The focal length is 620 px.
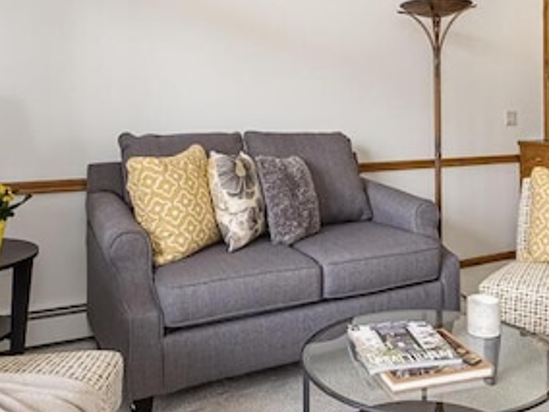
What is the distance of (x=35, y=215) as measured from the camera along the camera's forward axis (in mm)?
3013

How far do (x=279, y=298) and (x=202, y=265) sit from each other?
1.03 feet

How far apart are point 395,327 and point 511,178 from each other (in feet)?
8.88

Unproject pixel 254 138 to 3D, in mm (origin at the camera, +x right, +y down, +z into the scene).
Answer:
(-90, -340, 3055)

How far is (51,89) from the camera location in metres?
2.95

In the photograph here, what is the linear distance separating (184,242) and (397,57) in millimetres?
1902

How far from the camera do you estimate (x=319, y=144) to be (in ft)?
10.3

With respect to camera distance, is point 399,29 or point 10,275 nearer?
point 10,275

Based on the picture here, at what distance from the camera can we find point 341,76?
3537 mm

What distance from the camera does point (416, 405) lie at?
148cm

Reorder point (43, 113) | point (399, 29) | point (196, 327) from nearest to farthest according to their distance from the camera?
point (196, 327)
point (43, 113)
point (399, 29)

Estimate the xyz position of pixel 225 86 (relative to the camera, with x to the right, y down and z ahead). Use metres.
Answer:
(-0.25, -0.64, 3.26)

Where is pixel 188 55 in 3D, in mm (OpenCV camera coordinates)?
(-428, -774, 3158)

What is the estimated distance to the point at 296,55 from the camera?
340 centimetres

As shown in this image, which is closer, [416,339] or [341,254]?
[416,339]

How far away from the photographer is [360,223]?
10.0 feet

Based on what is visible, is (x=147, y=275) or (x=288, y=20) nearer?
(x=147, y=275)

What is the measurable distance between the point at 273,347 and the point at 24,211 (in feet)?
4.37

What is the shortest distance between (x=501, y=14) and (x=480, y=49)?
1.05 ft

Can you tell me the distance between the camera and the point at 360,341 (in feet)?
5.90

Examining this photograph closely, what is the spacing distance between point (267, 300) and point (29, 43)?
1.59 meters

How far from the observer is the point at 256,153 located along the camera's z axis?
299 cm

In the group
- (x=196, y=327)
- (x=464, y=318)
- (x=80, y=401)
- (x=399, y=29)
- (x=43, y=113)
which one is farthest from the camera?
(x=399, y=29)
